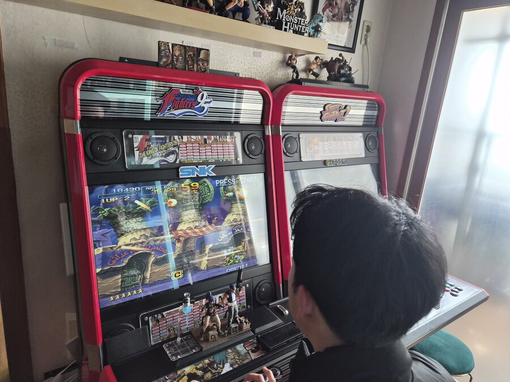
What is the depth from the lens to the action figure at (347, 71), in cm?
178.4
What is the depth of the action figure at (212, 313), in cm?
121.0
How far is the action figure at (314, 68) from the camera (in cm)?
165.5
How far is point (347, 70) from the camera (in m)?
1.744
